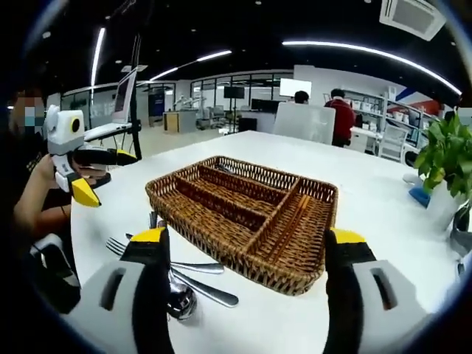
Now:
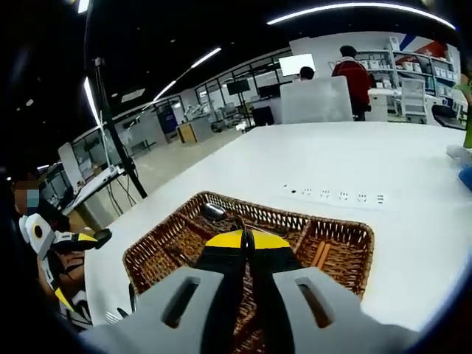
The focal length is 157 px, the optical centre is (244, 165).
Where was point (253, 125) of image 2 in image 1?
[236, 131]
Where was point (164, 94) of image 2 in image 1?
[161, 77]
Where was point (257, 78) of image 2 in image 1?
[253, 90]
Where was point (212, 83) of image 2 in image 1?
[209, 82]
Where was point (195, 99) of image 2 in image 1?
[188, 92]
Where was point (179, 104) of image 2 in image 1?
[172, 91]
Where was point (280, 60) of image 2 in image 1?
[282, 79]
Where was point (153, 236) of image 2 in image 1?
[177, 175]
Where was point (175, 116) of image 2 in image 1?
[164, 101]
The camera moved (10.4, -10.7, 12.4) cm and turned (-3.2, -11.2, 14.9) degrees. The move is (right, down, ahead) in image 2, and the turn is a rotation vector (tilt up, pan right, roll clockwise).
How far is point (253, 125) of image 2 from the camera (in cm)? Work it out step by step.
Same point in image 1: (236, 131)
Lens distortion: small
Without the rotation = (236, 131) rotated by (3.2, 11.2, -14.9) degrees = (257, 121)
Parallax in x = 257 - 253 = 4 px, too small to triangulate
Depth ≈ 431.6 cm
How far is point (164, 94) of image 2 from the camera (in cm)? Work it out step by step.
Same point in image 1: (161, 77)
Lens distortion: too large to triangulate
Depth ≈ 501.4 cm
